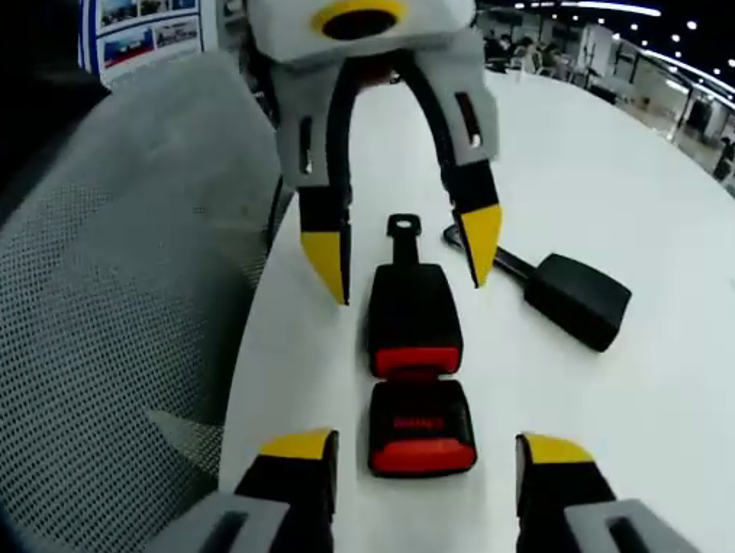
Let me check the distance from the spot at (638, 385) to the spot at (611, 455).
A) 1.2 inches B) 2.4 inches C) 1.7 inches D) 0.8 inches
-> B) 2.4 inches
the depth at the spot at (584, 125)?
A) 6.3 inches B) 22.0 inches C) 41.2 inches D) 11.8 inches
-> B) 22.0 inches
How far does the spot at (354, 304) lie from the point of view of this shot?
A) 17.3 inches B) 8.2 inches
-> B) 8.2 inches
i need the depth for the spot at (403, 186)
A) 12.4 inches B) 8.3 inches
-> A) 12.4 inches
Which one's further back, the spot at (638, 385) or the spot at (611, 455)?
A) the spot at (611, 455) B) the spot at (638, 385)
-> B) the spot at (638, 385)
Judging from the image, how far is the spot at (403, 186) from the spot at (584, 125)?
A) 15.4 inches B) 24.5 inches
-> B) 24.5 inches
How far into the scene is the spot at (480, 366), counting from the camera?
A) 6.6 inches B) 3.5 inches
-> A) 6.6 inches
